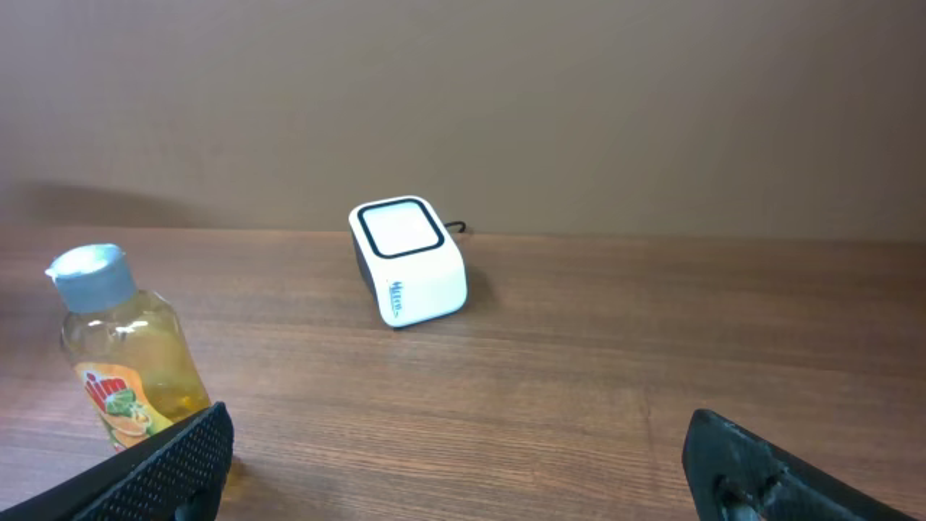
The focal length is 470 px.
> After a quarter turn clockwise of the image, which of the bottle at (123, 345) or the boxy white scanner lies closer to the right edge?
The boxy white scanner.
> If the bottle at (123, 345) slid straight away from the gripper, which way would it move across this image, left or right?
Left.
> Suppose the bottle at (123, 345) is centered in the frame; which way should the camera turn to center the boxy white scanner instead, right or left?
Right.
> Turn the image a quarter turn anticlockwise: which of the bottle at (123, 345) or the boxy white scanner is then nearer the left-hand edge?
The boxy white scanner.
> Gripper shoves the boxy white scanner sideways, camera view: which way does it go, right or left?
Left.
> Compared with the bottle at (123, 345), does the boxy white scanner need the focus ring turned more toward infinity?
Yes.
